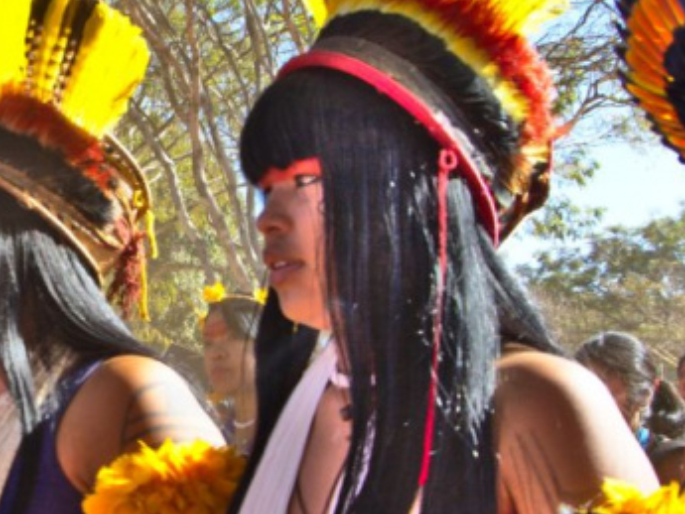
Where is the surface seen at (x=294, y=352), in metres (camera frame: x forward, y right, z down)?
(2.66, -0.09, 0.17)

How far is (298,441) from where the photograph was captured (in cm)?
241

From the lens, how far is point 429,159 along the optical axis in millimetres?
2260

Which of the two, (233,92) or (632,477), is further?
(233,92)

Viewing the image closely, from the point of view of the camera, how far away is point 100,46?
3.27 meters

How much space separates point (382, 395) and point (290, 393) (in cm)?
38

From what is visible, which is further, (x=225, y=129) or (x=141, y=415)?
(x=225, y=129)

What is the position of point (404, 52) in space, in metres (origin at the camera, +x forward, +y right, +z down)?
(2.30, 0.09, -0.31)

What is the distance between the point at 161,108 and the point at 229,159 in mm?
3663

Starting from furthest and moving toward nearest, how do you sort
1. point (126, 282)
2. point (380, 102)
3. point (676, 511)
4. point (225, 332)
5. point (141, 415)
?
point (225, 332) > point (126, 282) > point (141, 415) > point (380, 102) > point (676, 511)

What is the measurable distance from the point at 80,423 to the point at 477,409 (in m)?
1.02

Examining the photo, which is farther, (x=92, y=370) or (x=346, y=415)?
(x=92, y=370)

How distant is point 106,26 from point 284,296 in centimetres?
120

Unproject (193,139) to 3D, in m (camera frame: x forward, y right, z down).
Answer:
(12.45, -1.25, -0.99)

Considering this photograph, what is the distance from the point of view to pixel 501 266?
7.64 feet

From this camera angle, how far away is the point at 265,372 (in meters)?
2.64

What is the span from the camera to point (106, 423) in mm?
2834

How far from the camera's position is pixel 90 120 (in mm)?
3261

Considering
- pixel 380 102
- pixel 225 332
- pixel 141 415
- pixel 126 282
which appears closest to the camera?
pixel 380 102

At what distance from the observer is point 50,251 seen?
3.14 m

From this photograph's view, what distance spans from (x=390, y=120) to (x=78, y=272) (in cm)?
114

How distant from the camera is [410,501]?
214 cm

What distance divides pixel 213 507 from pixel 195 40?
10.8 m
